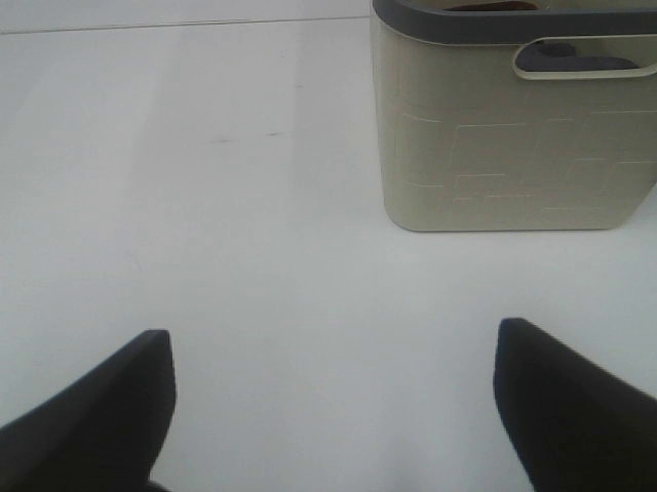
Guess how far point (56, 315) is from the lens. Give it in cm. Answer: About 39.8 centimeters from the camera.
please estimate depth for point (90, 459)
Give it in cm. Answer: That's 8.2 centimeters.
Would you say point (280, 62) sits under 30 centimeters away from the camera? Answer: nope
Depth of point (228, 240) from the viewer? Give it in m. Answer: Somewhere near 0.438 meters.
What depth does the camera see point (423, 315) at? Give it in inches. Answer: That's 15.3 inches.
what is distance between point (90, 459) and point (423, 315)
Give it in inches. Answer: About 12.9 inches, straight-line.
